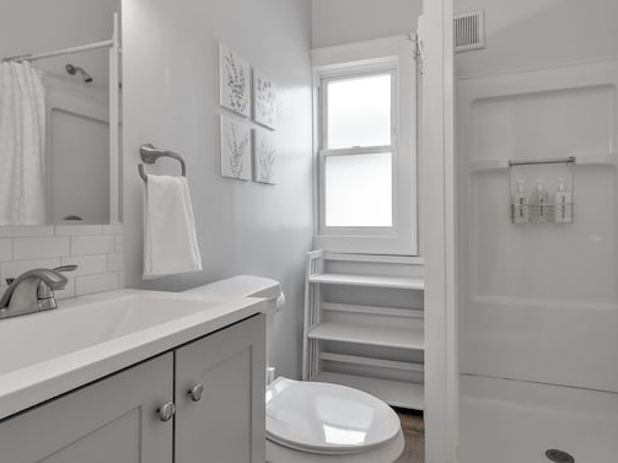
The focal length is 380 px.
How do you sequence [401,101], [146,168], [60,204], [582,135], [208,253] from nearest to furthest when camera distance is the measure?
1. [60,204]
2. [146,168]
3. [208,253]
4. [582,135]
5. [401,101]

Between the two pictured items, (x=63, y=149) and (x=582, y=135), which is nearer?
(x=63, y=149)

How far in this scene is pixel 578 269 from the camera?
184 cm

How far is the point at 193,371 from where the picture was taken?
72 cm

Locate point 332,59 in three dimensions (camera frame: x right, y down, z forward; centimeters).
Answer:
(15, -106, 237)

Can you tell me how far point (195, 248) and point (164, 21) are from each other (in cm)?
75

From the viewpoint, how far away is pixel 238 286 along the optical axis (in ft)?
4.53

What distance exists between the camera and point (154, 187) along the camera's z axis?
1.15 meters

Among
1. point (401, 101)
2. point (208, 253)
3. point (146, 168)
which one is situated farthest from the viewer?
point (401, 101)

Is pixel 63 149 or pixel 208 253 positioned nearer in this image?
pixel 63 149

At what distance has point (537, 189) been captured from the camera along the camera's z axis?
1.89 meters

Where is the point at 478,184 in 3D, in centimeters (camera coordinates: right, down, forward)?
(93, -26, 204)

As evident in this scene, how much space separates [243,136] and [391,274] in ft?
3.84

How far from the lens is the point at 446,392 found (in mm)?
1387

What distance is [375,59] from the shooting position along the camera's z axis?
227 centimetres

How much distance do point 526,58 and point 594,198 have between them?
2.63 ft

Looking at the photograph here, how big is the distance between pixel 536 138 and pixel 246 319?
182 cm

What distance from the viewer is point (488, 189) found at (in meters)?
2.02

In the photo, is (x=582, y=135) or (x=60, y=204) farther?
(x=582, y=135)

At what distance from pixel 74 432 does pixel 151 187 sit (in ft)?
2.47

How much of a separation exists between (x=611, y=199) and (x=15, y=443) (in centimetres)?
228

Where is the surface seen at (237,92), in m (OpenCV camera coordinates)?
(-0.30, -0.59, 1.65)

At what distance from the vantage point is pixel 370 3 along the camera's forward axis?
231 cm
